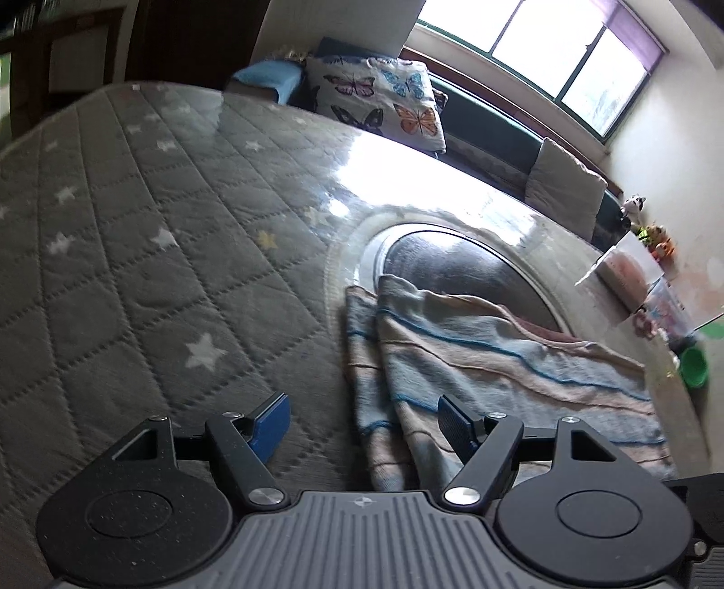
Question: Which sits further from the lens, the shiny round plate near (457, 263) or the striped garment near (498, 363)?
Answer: the shiny round plate

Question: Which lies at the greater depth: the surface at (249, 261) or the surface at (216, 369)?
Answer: the surface at (249, 261)

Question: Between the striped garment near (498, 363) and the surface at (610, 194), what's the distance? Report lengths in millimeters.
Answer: 2529 mm

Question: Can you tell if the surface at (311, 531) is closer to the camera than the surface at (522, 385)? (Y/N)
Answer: Y

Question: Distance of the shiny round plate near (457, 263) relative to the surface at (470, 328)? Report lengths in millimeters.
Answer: 109 mm

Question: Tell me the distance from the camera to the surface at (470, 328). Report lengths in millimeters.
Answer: 247 mm

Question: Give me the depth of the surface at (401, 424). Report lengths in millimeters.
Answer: 173 mm

